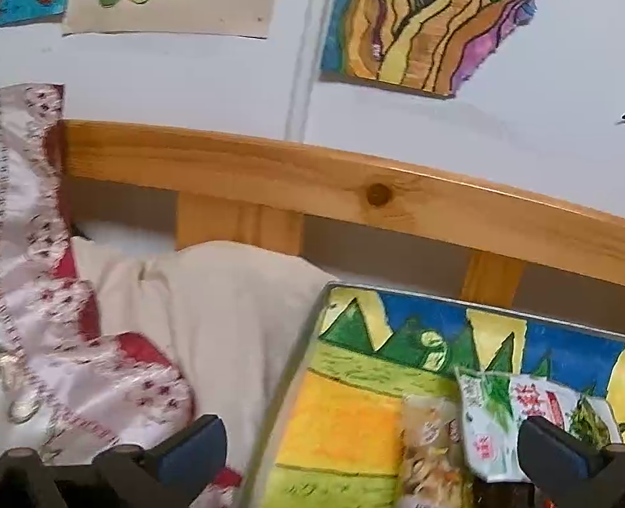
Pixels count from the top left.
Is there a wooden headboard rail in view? Yep.
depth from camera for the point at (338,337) 394 mm.
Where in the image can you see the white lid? Not found.
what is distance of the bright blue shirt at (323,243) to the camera No bright blue shirt visible.
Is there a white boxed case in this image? Nope.
